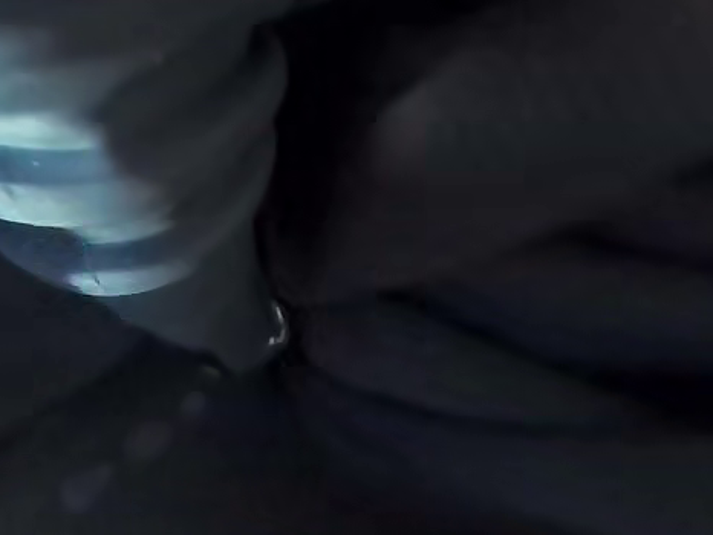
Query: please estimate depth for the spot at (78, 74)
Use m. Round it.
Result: 0.04 m
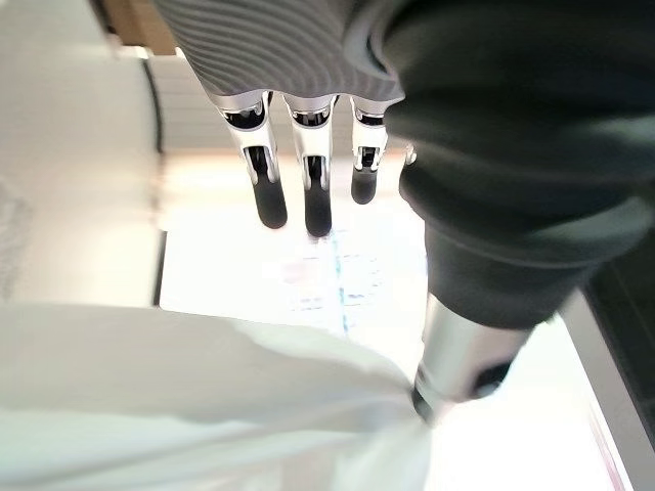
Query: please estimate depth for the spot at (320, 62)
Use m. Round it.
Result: 0.06 m
